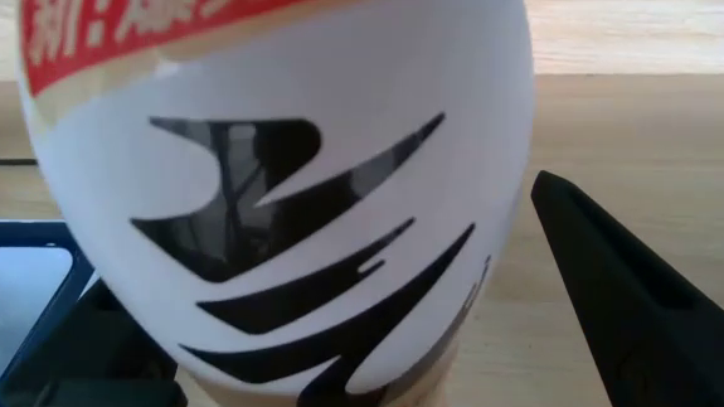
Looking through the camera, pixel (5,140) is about 33.4 cm away.
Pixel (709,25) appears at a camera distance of 34.9 cm.
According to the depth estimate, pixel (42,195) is 26.7 cm from the camera.
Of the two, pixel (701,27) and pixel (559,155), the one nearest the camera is pixel (559,155).
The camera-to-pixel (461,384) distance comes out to 16.2 cm.
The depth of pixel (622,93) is 33.9 cm.
